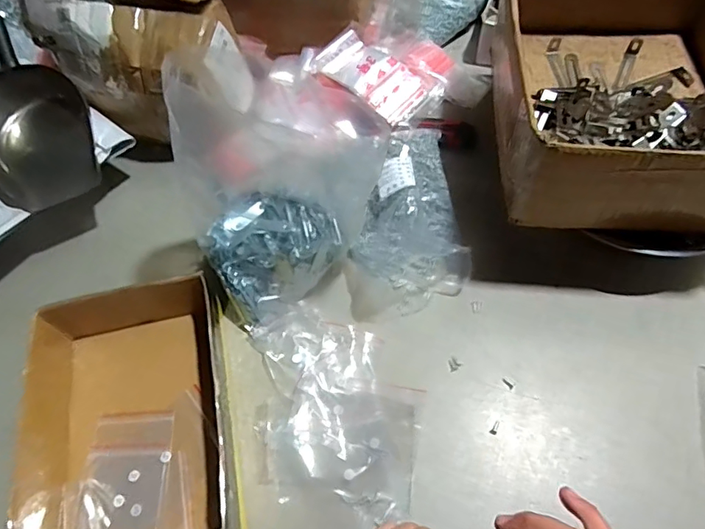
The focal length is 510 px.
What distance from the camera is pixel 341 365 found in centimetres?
52.7

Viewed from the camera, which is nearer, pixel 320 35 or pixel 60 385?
pixel 60 385

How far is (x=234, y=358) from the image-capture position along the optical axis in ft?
1.802

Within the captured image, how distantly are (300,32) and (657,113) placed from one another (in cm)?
46.8

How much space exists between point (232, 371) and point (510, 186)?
0.346m

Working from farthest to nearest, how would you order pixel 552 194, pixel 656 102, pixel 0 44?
pixel 0 44, pixel 656 102, pixel 552 194

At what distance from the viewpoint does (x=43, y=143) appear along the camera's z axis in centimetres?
63.3

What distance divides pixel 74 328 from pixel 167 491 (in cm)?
19.8

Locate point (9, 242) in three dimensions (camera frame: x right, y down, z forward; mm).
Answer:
(-387, -25, 576)

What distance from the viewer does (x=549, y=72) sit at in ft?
2.072

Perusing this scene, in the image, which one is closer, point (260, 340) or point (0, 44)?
point (260, 340)

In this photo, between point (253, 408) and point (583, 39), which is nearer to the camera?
point (253, 408)

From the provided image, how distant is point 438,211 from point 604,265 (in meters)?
0.222

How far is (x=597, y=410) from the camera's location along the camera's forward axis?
50.7 centimetres

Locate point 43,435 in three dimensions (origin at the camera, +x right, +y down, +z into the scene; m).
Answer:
(-0.292, 0.161, 0.480)

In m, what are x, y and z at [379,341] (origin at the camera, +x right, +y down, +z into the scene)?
(0.028, 0.083, 0.547)

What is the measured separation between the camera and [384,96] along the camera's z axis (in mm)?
661

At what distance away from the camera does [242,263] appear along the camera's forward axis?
542mm

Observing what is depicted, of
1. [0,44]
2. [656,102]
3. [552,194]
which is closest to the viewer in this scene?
[552,194]

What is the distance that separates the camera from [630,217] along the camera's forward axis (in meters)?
0.496

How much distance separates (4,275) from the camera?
1.983 ft

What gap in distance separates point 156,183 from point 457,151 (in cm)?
39.7

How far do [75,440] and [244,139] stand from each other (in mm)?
402
